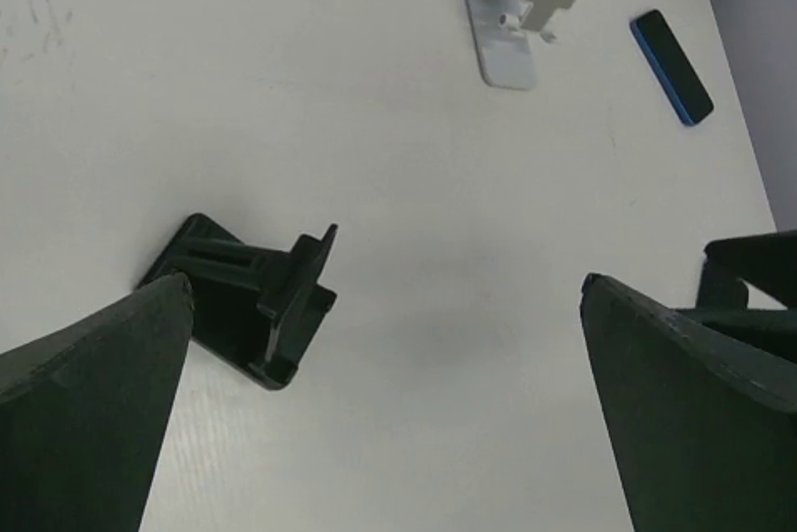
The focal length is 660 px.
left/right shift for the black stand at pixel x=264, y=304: Left: 6.3 cm
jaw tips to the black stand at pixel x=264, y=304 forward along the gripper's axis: 9.3 cm
